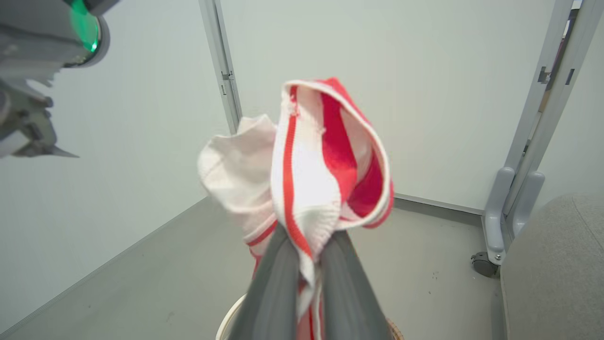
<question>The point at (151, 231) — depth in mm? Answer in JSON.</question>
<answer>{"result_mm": 754}</answer>
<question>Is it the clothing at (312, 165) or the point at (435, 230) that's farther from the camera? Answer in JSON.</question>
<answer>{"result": "point at (435, 230)"}</answer>
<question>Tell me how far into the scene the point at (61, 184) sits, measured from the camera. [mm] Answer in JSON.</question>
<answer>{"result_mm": 546}</answer>
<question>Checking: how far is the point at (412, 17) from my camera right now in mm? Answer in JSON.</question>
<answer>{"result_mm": 585}</answer>
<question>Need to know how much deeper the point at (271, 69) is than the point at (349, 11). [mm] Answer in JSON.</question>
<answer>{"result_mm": 203}</answer>
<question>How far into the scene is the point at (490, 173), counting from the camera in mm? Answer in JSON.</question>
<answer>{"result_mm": 656}</answer>
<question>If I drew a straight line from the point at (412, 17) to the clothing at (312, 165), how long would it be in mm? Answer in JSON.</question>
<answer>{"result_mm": 692}</answer>
